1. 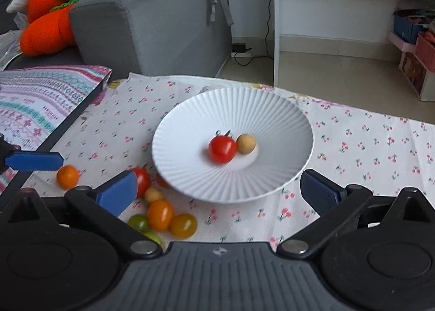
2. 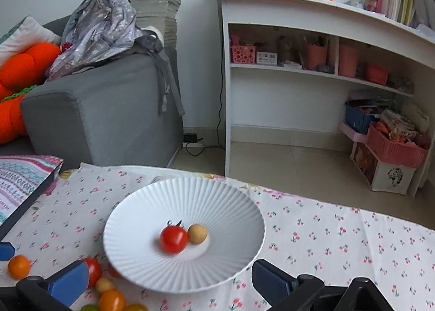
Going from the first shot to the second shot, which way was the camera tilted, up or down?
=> up
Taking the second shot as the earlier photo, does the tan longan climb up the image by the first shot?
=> yes
